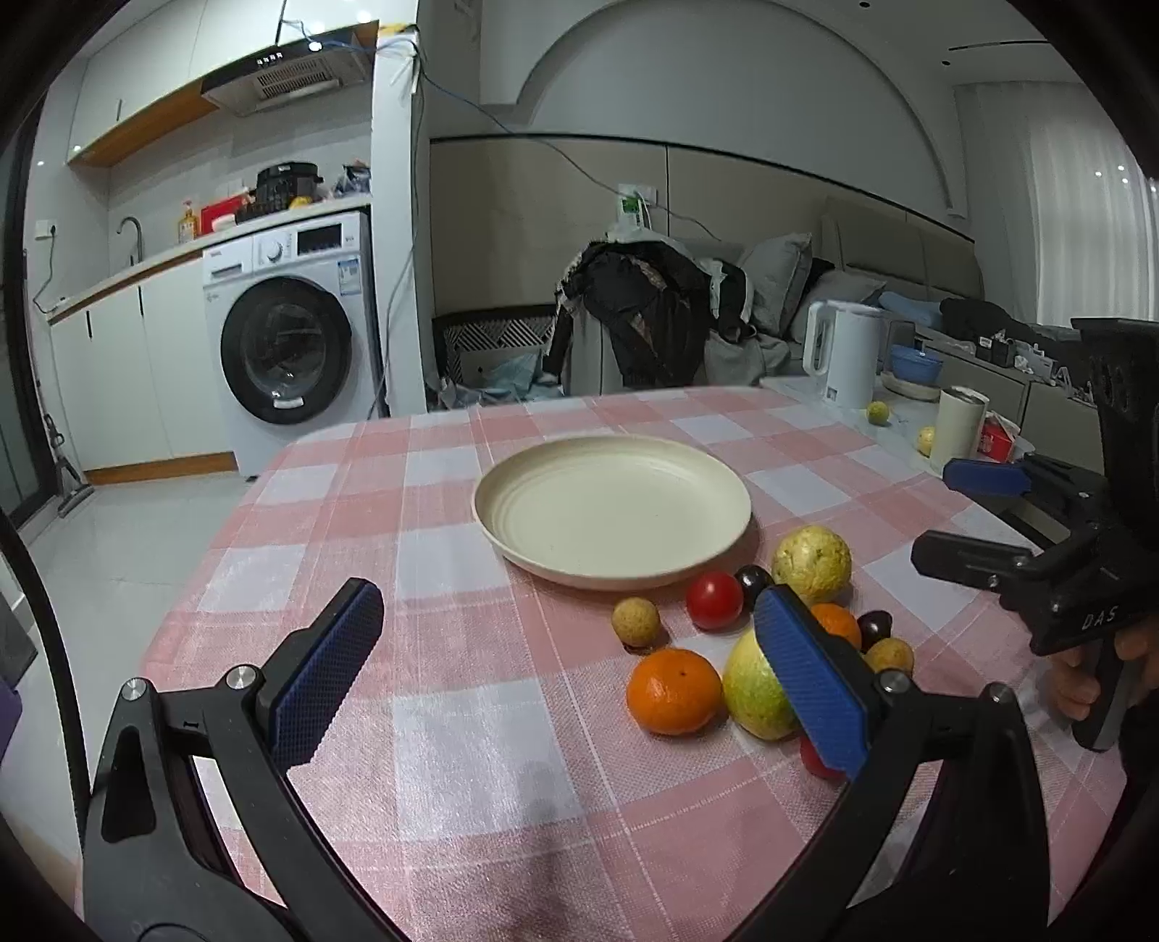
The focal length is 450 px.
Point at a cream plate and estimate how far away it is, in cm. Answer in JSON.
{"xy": [597, 511], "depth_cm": 40.3}
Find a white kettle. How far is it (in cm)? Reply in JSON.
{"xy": [842, 338], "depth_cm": 96.8}
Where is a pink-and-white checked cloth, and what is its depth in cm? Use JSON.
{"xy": [484, 780], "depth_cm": 17.8}
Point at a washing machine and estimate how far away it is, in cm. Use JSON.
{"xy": [291, 322], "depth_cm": 143.4}
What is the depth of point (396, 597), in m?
0.305
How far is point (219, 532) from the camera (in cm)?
36.1
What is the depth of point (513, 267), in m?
1.924
